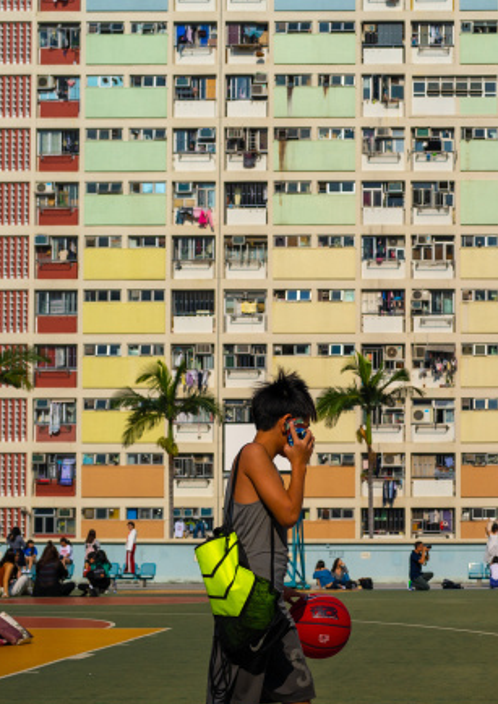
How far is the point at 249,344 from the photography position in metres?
69.6

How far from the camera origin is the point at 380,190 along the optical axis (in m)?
70.1

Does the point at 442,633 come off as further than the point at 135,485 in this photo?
No

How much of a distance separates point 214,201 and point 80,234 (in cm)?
716

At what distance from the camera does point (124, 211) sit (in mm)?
70432

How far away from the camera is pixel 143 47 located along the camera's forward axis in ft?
233

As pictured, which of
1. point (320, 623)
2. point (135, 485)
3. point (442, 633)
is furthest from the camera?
point (135, 485)

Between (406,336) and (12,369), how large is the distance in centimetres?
2027

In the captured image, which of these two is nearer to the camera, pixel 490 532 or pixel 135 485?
pixel 490 532

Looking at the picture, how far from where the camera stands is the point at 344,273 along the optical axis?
69.5m

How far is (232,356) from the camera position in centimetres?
6948

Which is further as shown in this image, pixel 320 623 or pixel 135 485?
pixel 135 485

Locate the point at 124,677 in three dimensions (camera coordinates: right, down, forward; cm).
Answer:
(-133, 347, 1423)

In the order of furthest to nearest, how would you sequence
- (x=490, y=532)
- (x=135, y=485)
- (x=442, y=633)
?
1. (x=135, y=485)
2. (x=490, y=532)
3. (x=442, y=633)

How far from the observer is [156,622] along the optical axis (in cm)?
2401

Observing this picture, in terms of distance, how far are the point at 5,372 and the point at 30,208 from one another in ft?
39.6

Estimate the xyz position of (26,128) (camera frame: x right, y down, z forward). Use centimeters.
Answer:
(-1148, -1150, 7052)

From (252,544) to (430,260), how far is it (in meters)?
64.0

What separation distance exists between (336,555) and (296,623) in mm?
38117

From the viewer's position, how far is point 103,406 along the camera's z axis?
227 feet

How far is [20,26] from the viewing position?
234 feet

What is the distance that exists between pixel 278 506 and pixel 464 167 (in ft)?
214

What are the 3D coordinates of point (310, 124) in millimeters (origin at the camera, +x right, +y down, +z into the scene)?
(3180, -11723, 70212)
